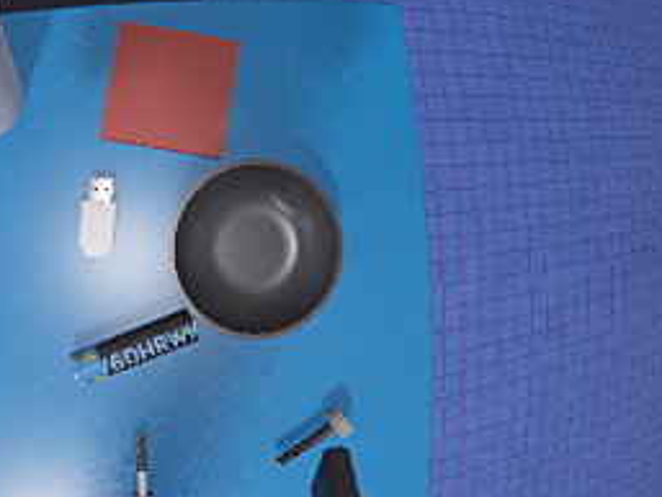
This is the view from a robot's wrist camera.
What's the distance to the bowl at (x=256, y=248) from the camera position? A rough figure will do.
It's about 300 mm away.
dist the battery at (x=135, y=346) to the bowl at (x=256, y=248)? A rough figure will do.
Roughly 81 mm in a straight line.
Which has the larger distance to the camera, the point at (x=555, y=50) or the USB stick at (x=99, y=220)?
Farther: the point at (x=555, y=50)
